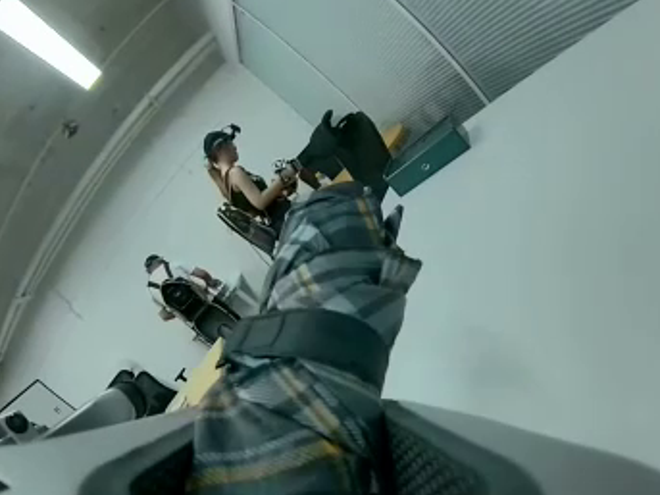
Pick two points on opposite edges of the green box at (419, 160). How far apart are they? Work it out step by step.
Actual span ≈ 24.0 cm
Endpoints: (388, 184), (463, 129)
Apparent span = √((463 - 388)² + (184 - 129)²) = 93 px
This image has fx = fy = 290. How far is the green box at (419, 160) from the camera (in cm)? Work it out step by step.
Depth = focal length × actual span / apparent span = 290 × 24.0 / 93 = 74.8 cm
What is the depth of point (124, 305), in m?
3.024
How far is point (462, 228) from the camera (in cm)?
47.5
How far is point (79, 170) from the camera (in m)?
2.862
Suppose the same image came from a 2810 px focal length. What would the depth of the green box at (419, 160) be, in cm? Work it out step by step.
Depth = focal length × actual span / apparent span = 2810 × 24.0 / 93 = 725.2 cm
